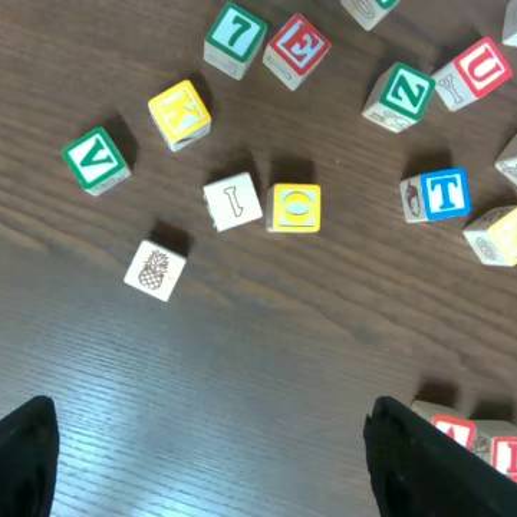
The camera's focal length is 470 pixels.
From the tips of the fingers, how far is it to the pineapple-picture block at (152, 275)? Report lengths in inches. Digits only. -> 7.9
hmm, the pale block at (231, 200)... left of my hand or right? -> right
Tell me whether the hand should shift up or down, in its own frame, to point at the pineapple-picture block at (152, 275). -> down
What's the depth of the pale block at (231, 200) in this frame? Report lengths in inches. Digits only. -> 11.5
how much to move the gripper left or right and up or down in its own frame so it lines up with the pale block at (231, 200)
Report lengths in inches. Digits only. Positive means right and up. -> [0.6, -0.9]
